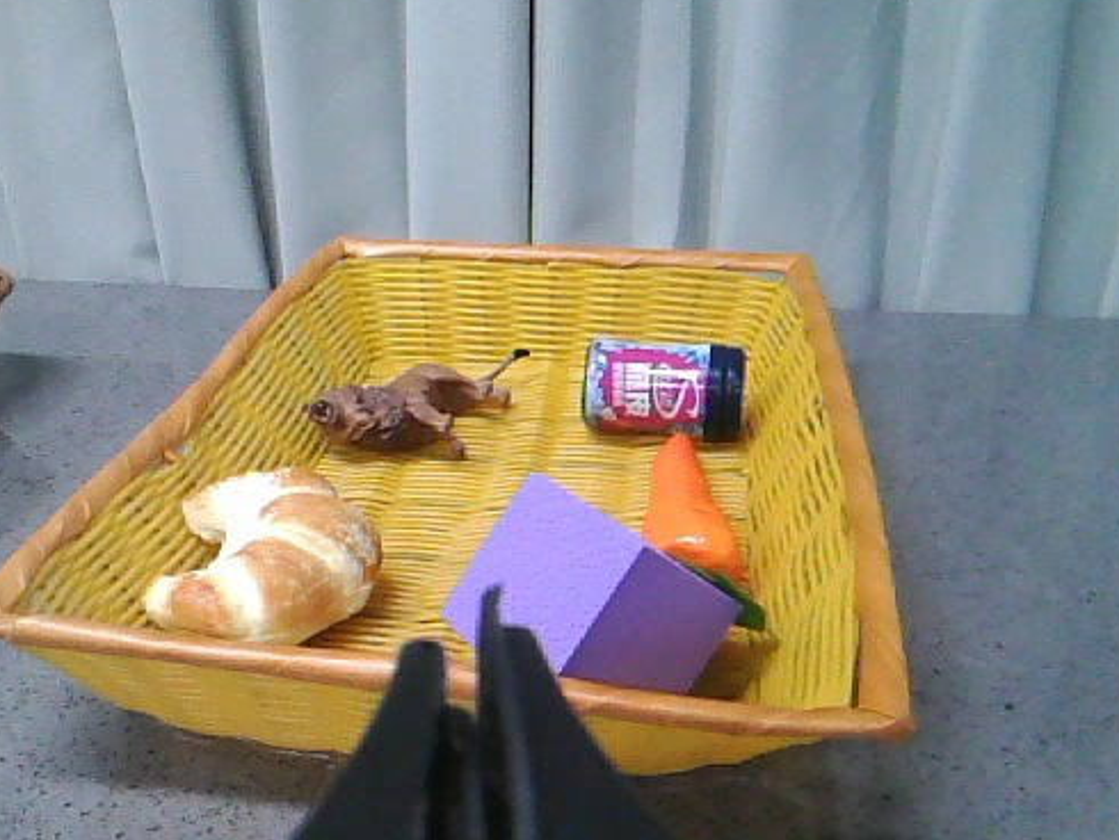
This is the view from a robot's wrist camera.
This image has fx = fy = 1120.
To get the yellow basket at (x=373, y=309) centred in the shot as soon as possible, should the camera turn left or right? left
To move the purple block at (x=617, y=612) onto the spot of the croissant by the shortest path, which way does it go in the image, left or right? left
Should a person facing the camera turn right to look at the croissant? yes
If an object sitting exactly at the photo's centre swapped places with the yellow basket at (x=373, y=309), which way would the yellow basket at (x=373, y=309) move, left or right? right
